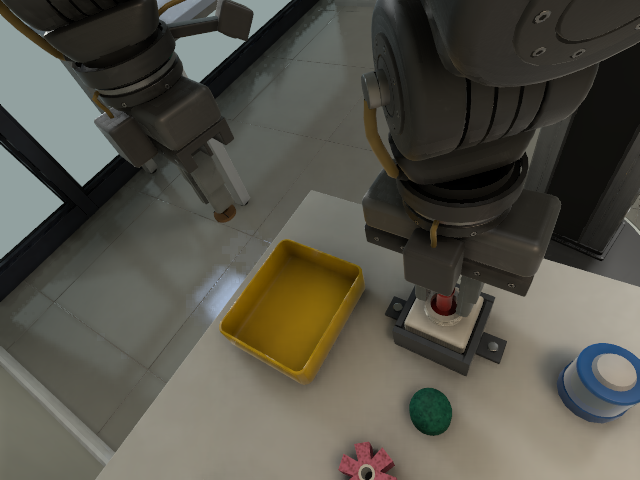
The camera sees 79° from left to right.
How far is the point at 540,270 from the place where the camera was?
0.402m

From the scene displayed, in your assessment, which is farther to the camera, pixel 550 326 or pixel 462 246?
pixel 550 326

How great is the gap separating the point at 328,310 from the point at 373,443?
13.7 centimetres

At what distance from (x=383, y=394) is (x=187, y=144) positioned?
0.911 ft

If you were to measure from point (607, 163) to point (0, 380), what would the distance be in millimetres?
1675

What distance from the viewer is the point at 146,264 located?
1.579 m

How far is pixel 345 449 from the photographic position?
34.1cm

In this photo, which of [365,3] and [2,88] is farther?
[365,3]

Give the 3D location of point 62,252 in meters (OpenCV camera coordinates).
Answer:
(-1.161, 0.056, 1.733)

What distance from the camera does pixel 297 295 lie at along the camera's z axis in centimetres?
44.2

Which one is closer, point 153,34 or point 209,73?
point 153,34

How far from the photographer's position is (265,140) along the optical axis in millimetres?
1912

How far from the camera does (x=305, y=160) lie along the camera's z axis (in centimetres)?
175.8

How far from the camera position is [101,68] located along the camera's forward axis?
245 mm

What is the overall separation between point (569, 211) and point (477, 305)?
707mm

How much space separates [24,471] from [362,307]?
2.590 feet

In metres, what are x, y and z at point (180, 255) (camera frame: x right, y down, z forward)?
(-0.569, 0.063, 1.569)

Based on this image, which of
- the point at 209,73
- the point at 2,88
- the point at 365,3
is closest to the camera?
the point at 2,88

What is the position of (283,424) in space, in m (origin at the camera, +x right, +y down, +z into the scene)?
(-0.035, 0.175, 0.364)

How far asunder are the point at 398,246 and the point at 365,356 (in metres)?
0.162

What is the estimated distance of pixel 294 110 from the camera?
2.016 meters

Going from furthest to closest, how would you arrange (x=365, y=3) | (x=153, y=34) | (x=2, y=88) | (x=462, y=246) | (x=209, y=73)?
(x=365, y=3) → (x=209, y=73) → (x=2, y=88) → (x=153, y=34) → (x=462, y=246)

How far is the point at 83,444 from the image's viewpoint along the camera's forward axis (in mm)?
1078
